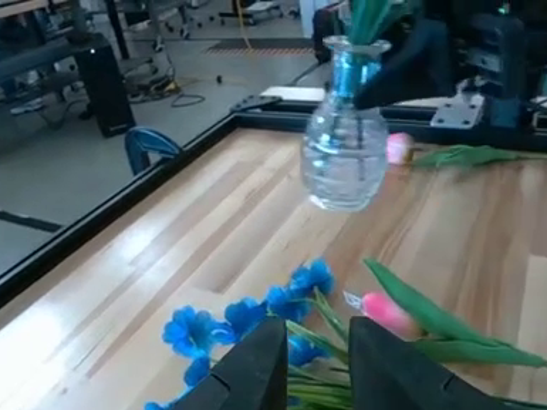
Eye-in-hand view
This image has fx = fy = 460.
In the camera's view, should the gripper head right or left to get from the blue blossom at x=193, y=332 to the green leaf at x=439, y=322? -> right
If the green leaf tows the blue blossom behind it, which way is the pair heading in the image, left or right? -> right
